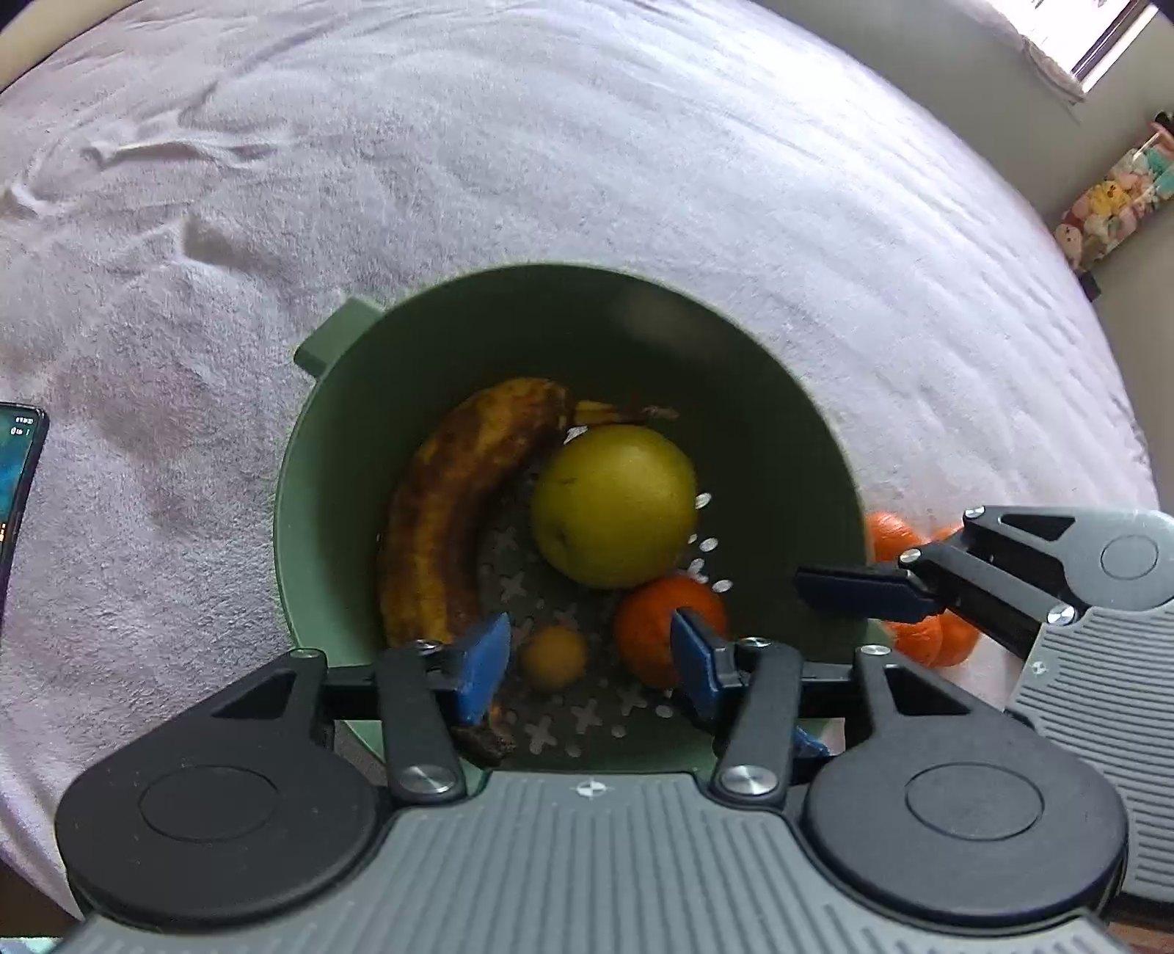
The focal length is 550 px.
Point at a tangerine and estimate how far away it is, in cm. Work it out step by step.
Pixel: (654, 624)
Edges: (625, 664), (709, 586)
Size in pixels = sqrt((709 - 625)^2 + (664 - 586)^2) = 115 px
Physical size: about 4.5 cm
Distance from the camera = focal length * physical size / size in pixels = 550 * 4.5 / 115 = 21.5 cm
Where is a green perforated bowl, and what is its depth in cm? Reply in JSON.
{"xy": [778, 441], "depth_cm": 21.4}
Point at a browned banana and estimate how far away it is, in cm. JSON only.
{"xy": [456, 507], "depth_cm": 19.5}
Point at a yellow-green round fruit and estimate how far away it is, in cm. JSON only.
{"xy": [613, 507], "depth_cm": 19.0}
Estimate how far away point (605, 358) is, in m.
0.220
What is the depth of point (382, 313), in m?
0.164
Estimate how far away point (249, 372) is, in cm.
21.5
